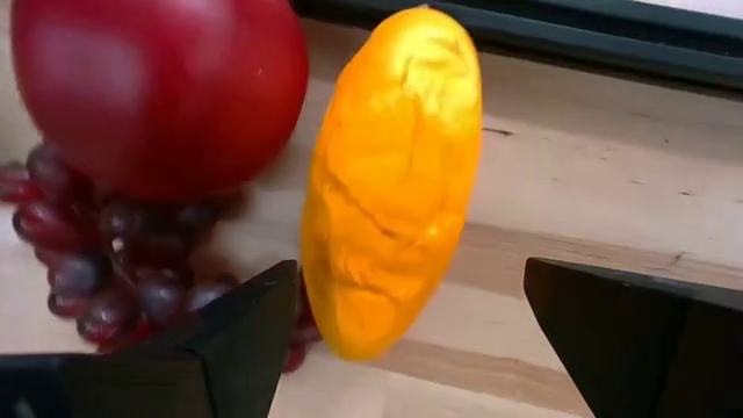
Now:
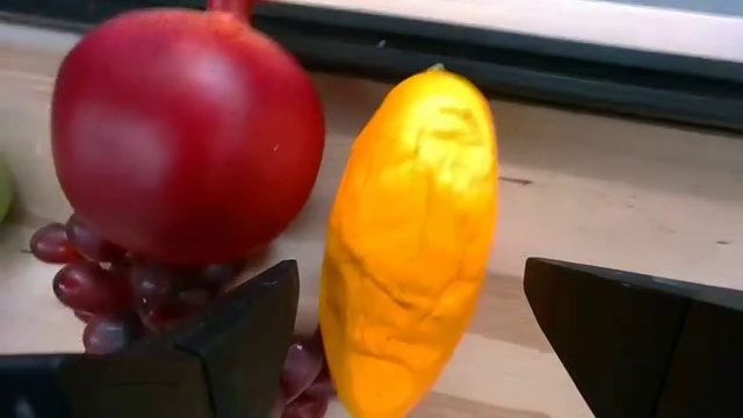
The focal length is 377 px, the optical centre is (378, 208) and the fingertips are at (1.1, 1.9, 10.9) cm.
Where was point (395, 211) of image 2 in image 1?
[382, 137]
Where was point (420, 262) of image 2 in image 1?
[406, 191]
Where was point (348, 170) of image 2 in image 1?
[334, 100]
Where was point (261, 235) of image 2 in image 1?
[242, 170]
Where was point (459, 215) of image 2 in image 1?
[445, 144]
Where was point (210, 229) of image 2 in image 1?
[188, 158]
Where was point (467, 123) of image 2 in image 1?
[454, 54]
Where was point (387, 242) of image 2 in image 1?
[373, 167]
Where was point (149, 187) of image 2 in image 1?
[123, 111]
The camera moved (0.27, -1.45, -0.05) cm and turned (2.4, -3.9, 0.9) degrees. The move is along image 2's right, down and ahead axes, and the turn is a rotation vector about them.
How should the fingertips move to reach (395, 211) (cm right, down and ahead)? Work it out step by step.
In image 1: (382, 137)
Lens distortion: small
Corrected for the turn = (382, 137) rotated by (-2.4, 3.9, -0.9) degrees = (407, 153)
Shift in y = 153 − 211 = -58 px
Pixels from centre = 153 − 208 = -55 px
Depth = (focal length × move down − pixels from centre × move ahead) ÷ shift = (377 × (-1.45) − (-55) × (-0.05)) ÷ (-58) = (-546.65 − 2.75) ÷ (-58) = -549.4 ÷ (-58) = 9.5 cm
Right of the camera = (x − centre x) × depth ÷ focal length = (395 − 378) × 9.5 ÷ 377 = 0.4 cm
Down from the camera = (y − centre y) × depth ÷ focal length = (211 − 208) × 9.5 ÷ 377 = 0.1 cm
Offset = (right, down, depth) − fingertips = (0.4, 0.1, 9.5) − (1.1, 1.9, 10.9) = (-0.7, -1.8, -1.4) cm
If I closed now, would that point be between the fingertips? no
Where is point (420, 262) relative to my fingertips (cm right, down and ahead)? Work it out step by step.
In image 1: (406, 191)
Lens distortion: small
Corrected for the turn = (406, 191) rotated by (-2.4, 3.9, -0.9) degrees = (432, 206)
Shift in y = 206 − 262 = -56 px
Pixels from centre = 206 − 208 = -2 px
Depth = (focal length × move down − pixels from centre × move ahead) ÷ shift = (377 × (-1.45) − (-2) × (-0.05)) ÷ (-56) = (-546.65 − 0.1) ÷ (-56) = -546.75 ÷ (-56) = 9.8 cm
Right of the camera = (x − centre x) × depth ÷ focal length = (420 − 378) × 9.8 ÷ 377 = 1.1 cm
Down from the camera = (y − centre y) × depth ÷ focal length = (262 − 208) × 9.8 ÷ 377 = 1.4 cm
Offset = (right, down, depth) − fingertips = (1.1, 1.4, 9.8) − (1.1, 1.9, 10.9) = (0.0, -0.5, -1.1) cm
If I closed now, would that point be between the fingertips? yes
